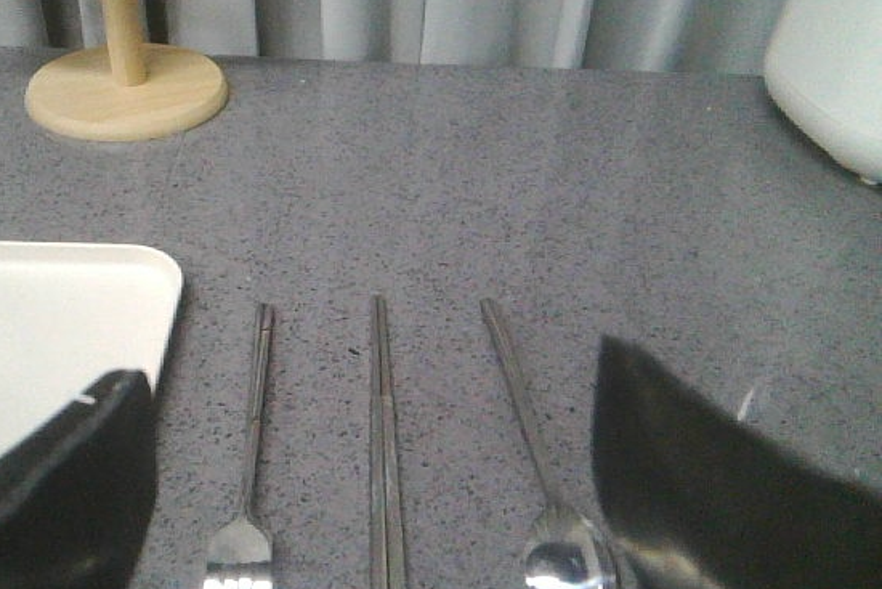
Operator: With a left-right mirroring error, which side of the gripper would the fork at x=238, y=560 show up on in the camera image, left or right?
Robot: right
Operator: Suppose the fork at x=238, y=560 stays put and the spoon at x=566, y=559 is blown toward it. Would the spoon at x=566, y=559 drift to the right in the photo?
Robot: no
